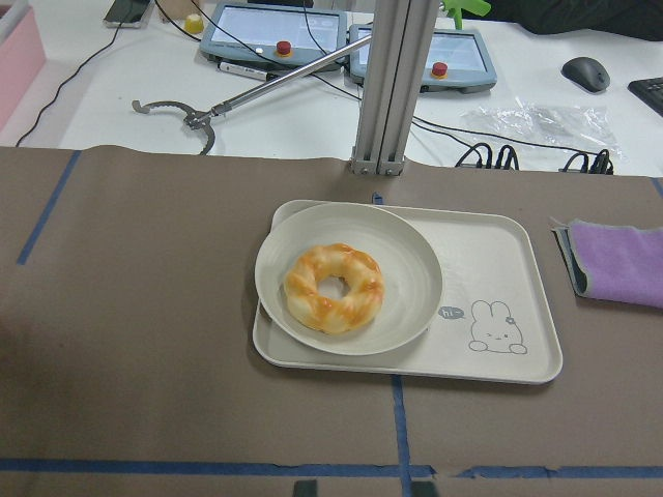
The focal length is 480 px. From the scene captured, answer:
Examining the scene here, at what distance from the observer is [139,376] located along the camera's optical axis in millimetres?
446

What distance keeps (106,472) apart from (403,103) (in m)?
0.476

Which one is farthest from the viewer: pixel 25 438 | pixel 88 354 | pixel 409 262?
pixel 409 262

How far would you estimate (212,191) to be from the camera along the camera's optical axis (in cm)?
60.8

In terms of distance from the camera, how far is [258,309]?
1.601 feet

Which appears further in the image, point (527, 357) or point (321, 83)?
point (321, 83)

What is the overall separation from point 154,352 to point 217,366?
0.203ft

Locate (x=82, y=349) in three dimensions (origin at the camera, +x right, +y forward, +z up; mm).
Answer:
(-238, 460, -94)

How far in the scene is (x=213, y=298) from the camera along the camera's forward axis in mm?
507

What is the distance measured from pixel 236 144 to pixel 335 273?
1.366 feet

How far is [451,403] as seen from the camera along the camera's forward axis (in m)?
0.452

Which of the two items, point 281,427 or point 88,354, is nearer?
point 281,427

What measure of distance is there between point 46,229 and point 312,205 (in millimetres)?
307

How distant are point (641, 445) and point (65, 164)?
2.346 feet

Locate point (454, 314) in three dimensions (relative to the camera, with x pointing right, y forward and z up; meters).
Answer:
(0.130, 0.513, -0.067)

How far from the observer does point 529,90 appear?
1013 mm

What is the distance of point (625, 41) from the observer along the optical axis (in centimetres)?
119.4

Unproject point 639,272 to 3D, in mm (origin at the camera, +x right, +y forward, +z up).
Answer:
(352, 550, -25)

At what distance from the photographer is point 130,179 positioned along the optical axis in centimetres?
61.2

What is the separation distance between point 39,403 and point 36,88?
709mm

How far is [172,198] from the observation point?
1.954 feet

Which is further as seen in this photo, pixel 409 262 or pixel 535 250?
pixel 535 250

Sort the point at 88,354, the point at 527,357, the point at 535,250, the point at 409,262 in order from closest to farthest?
the point at 88,354 < the point at 527,357 < the point at 409,262 < the point at 535,250
